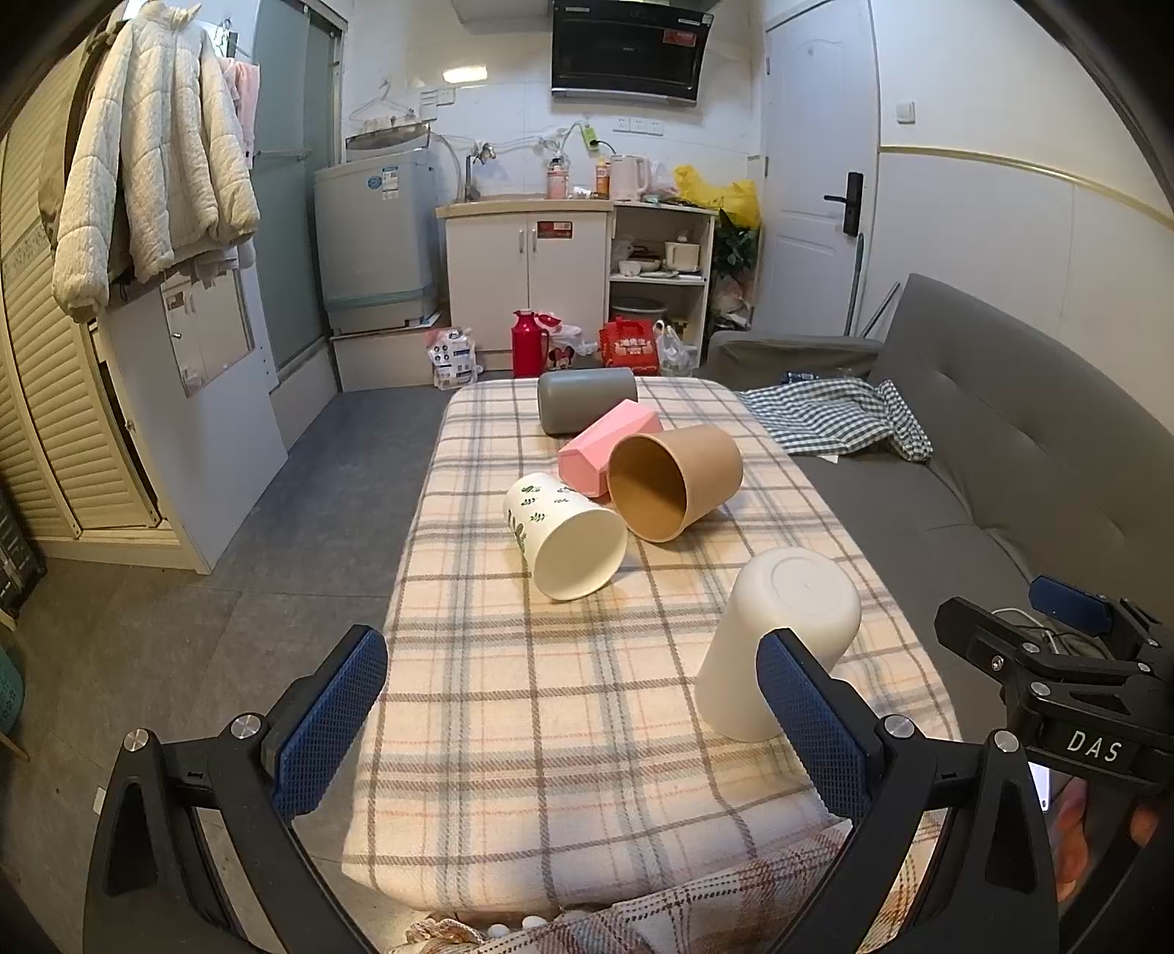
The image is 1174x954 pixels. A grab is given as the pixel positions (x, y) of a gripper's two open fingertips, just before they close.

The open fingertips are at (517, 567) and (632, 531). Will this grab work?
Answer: Yes

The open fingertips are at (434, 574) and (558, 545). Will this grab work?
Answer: No

